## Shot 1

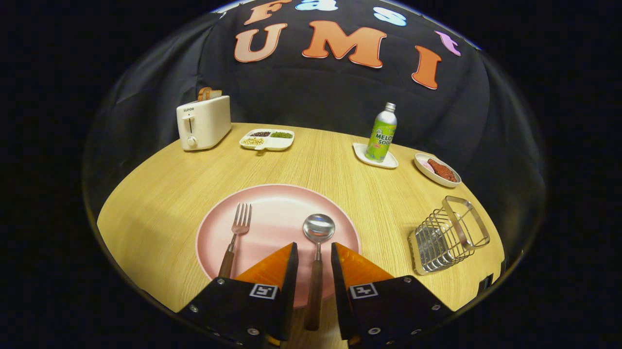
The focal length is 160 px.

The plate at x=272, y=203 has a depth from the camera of 9 inches.
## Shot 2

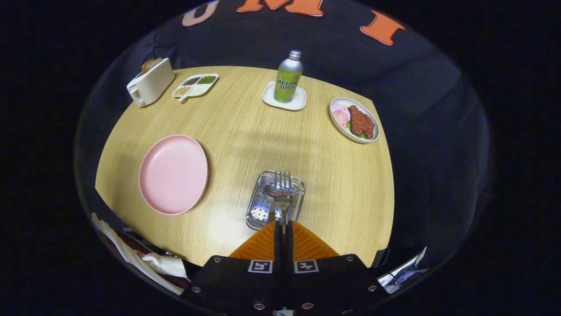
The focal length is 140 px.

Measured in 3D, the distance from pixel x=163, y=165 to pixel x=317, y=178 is 15 inches.
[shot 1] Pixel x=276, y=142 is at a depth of 17 inches.
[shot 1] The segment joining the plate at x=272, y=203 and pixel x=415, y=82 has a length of 30 inches.
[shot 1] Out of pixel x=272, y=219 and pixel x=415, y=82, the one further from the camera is pixel x=415, y=82.
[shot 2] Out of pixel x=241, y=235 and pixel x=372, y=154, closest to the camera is pixel x=241, y=235.
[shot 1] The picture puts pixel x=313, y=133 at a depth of 23 inches.
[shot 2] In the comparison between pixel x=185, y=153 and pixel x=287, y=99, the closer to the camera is pixel x=185, y=153.
